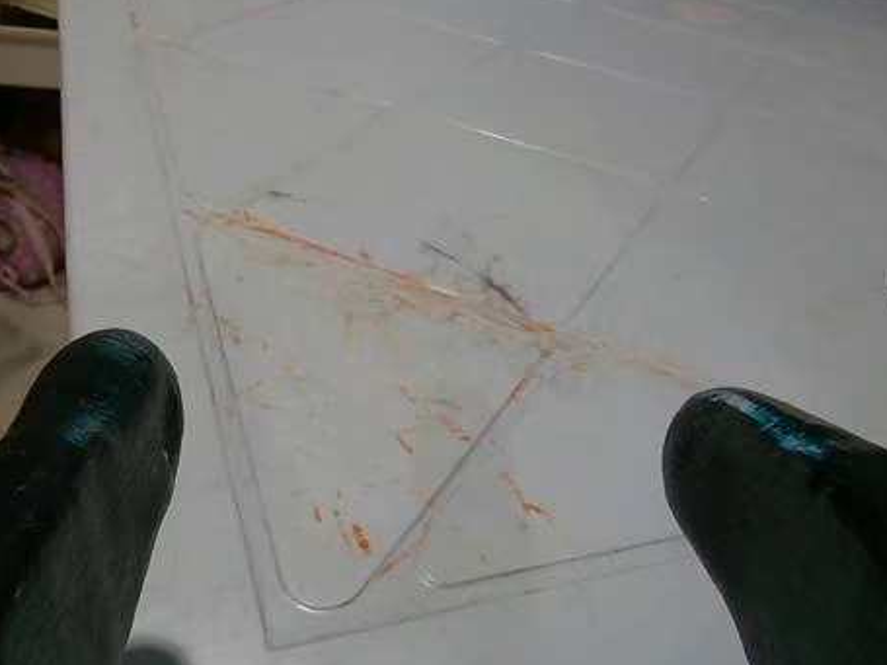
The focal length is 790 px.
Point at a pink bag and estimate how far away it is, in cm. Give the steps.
Pixel: (6, 246)
Endpoints: (0, 145), (0, 289)
Apparent size = 289 - 145 = 144 px
Actual size: about 21.7 cm
Depth = focal length * actual size / apparent size = 790 * 21.7 / 144 = 119.0 cm
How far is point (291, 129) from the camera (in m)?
0.295
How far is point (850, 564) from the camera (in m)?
0.070
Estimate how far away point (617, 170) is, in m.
0.305
